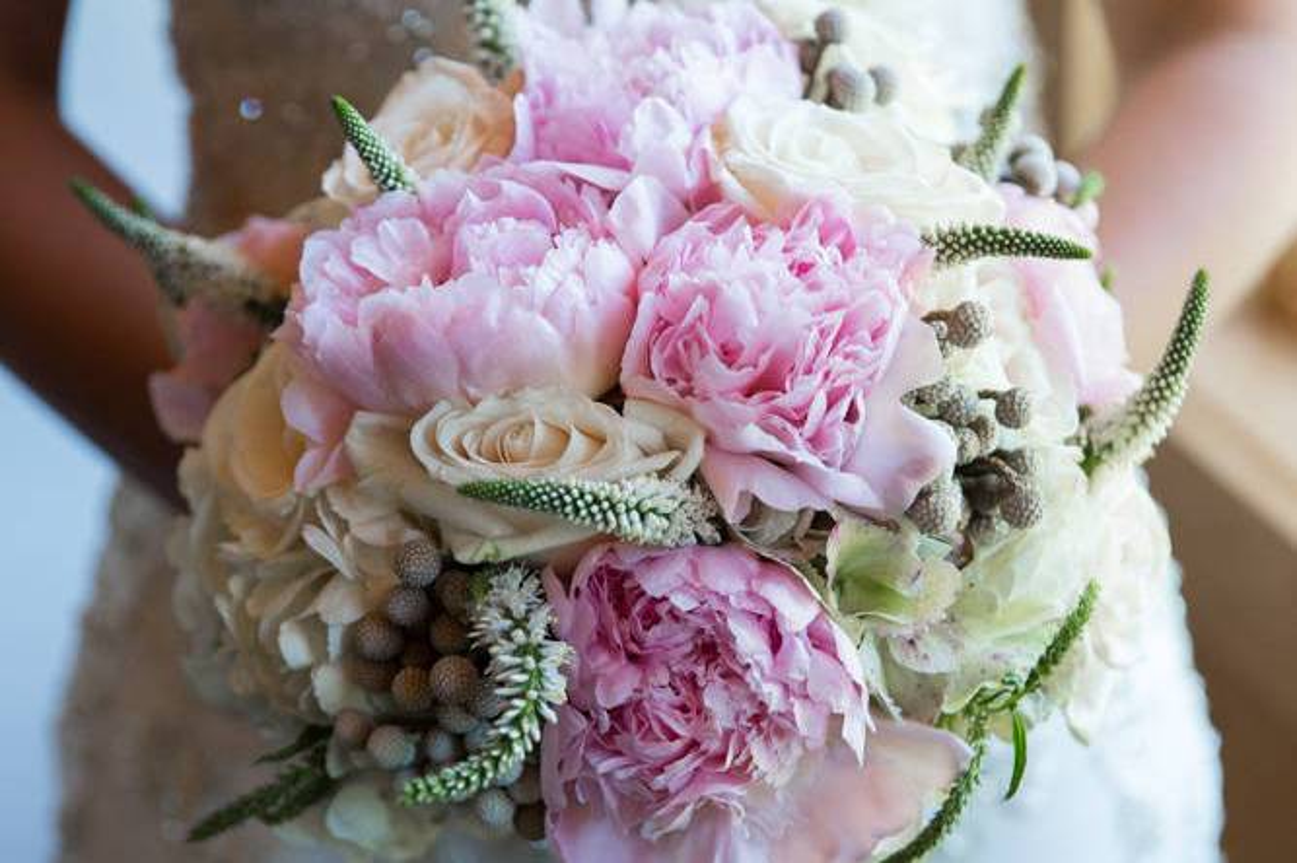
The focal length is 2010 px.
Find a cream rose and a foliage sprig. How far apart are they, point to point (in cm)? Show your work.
Cream rose: at (518, 455), depth ≈ 47.8 cm
Foliage sprig: at (613, 506), depth ≈ 45.8 cm
Offset across the image ≈ 2.6 cm
Depth offset = 47.8 - 45.8 = 2.0 cm
Straight-line distance = sqrt(offset across the image^2 + depth offset^2) = sqrt(2.6^2 + 2.0^2) = 3.3 cm
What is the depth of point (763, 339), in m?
0.473
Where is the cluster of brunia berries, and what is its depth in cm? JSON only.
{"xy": [430, 692], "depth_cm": 49.8}
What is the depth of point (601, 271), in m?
0.483
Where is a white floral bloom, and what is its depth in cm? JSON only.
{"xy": [273, 560], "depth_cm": 52.5}
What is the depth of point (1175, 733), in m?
0.701
